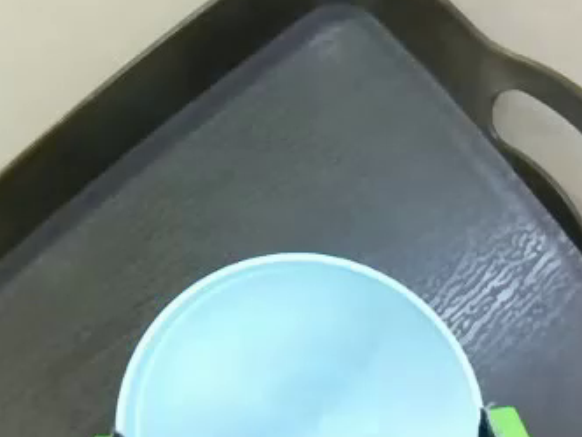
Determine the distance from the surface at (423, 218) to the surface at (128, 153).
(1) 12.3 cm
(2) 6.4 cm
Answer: (1)
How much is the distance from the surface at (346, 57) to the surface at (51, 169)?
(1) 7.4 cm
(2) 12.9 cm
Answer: (2)
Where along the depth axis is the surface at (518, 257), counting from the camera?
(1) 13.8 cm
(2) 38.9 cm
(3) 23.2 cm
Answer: (3)
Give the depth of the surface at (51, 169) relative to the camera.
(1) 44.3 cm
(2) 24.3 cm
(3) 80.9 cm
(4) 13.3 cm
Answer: (2)
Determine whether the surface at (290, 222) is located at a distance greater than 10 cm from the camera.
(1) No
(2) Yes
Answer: (2)
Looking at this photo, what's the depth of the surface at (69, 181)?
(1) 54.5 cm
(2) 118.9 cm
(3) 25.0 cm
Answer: (3)
